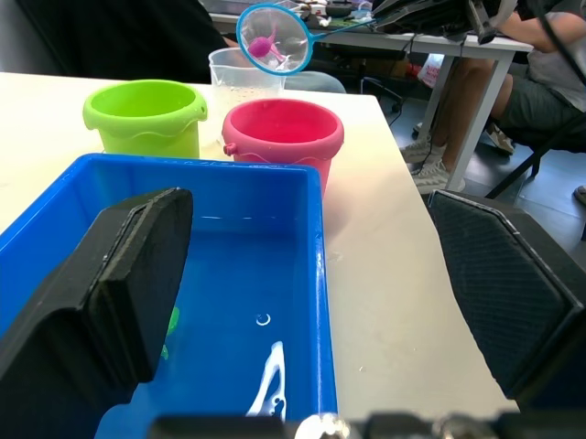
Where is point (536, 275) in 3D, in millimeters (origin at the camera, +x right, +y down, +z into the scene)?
(42, 10, 61)

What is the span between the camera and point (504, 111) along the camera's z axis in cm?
126.5

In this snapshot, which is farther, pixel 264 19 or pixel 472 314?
pixel 264 19

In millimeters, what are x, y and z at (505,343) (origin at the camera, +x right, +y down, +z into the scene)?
(42, 24, 68)

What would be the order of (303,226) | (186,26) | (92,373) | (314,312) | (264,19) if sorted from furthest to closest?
(186,26) > (264,19) > (303,226) > (314,312) > (92,373)

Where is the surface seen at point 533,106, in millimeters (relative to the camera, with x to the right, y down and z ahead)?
(839, -394, 1217)

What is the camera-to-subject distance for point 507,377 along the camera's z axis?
68mm

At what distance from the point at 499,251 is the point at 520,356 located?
0.064ft

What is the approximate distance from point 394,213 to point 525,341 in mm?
329

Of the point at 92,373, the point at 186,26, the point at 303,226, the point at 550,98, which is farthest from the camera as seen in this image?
the point at 550,98

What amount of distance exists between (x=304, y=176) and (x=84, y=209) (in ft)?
0.566

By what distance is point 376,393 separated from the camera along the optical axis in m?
0.224

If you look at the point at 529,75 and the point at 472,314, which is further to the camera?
the point at 529,75

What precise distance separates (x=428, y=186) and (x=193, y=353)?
1484 millimetres

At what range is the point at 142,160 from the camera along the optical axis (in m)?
0.287

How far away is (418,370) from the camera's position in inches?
9.56

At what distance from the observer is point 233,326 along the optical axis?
0.244m

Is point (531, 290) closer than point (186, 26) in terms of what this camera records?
Yes

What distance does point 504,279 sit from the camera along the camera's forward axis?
0.224 ft

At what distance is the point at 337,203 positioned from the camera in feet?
1.279

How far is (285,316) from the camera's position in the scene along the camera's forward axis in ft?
0.830

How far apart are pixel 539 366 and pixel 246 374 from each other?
0.186 metres

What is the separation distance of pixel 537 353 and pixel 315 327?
0.122 m
